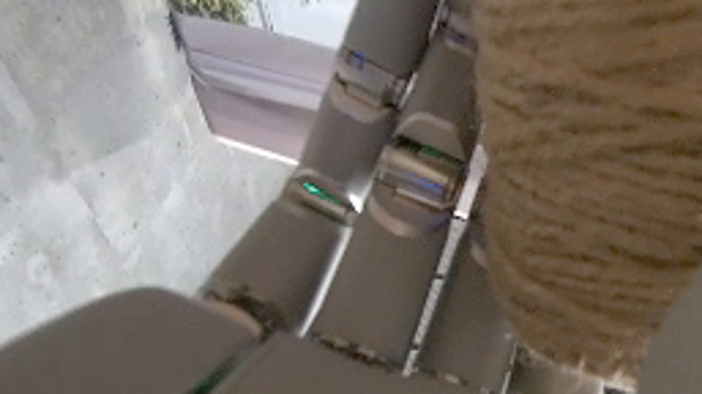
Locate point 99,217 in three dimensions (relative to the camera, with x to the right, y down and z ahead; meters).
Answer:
(-0.303, 0.028, 0.912)

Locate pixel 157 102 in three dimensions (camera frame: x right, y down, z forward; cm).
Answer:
(-25.0, -11.9, 97.1)

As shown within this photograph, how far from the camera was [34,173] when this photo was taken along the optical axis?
806mm

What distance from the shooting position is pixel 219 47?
33.25 inches

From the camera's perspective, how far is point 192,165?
108.3 centimetres

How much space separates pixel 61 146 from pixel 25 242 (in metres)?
0.107

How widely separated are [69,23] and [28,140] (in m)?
0.129

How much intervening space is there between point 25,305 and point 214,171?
1.237 ft

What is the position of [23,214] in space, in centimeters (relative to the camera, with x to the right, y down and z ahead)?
(-33.8, 2.1, 80.0)

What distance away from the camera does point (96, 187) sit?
2.946 ft

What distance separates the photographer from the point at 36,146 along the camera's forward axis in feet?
2.632

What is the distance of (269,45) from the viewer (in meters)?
0.807

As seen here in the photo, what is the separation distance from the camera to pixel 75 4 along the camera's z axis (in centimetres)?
80.9

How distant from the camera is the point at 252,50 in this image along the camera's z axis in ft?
2.709

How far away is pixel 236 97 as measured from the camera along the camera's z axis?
0.897m
